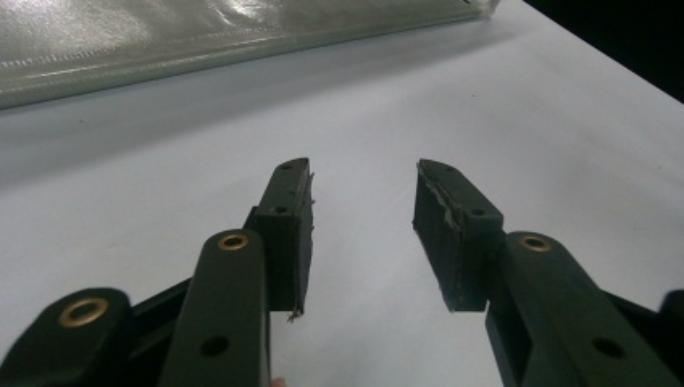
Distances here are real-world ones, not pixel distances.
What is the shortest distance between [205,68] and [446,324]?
184 mm

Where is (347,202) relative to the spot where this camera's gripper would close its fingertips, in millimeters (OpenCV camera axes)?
(-2, 9, 65)

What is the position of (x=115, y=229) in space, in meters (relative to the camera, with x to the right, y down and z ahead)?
(-0.085, 0.013, 0.130)

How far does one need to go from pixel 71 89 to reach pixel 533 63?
1.248 feet

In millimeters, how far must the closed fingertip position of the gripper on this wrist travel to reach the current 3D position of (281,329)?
63

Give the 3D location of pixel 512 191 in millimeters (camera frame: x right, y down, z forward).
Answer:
(106, -2, 218)

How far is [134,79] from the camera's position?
0.575 ft

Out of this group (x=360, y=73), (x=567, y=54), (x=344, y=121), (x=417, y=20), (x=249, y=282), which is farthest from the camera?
(x=567, y=54)

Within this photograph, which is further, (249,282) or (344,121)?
(344,121)

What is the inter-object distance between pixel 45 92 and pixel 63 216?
0.215 ft

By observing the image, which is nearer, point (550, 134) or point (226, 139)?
point (226, 139)

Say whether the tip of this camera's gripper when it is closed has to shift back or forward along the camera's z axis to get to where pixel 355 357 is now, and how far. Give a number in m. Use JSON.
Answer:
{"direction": "forward", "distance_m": 0.021}

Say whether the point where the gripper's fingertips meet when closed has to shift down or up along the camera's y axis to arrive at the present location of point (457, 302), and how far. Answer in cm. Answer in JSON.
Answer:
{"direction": "down", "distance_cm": 3.0}

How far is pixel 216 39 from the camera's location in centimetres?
21.3

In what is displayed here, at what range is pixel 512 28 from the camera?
398mm

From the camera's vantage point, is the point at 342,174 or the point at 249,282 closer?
the point at 249,282

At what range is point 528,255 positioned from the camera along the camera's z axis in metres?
0.070

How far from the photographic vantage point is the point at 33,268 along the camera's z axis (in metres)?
0.115

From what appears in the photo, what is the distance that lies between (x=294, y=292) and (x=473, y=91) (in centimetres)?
25.3

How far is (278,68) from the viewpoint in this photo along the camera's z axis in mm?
219

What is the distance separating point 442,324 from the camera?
147 mm

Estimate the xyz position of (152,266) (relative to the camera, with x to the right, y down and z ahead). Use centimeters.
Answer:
(-6.9, 2.7, 12.6)

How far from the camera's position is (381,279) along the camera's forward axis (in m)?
0.152

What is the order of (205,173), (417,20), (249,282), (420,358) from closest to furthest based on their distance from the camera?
(249,282)
(420,358)
(205,173)
(417,20)

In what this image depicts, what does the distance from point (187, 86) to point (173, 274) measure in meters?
0.108

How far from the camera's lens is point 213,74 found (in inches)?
7.79
